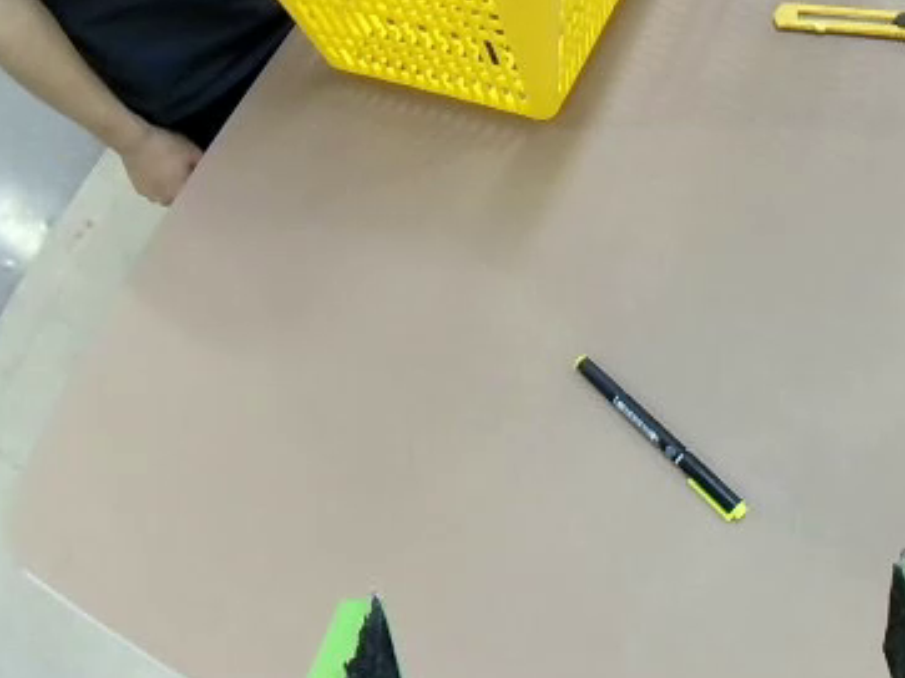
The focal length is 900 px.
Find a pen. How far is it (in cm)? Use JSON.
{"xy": [699, 474], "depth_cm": 50.2}
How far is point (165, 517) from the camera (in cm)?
52.1
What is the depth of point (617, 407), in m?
0.529
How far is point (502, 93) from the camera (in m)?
0.596
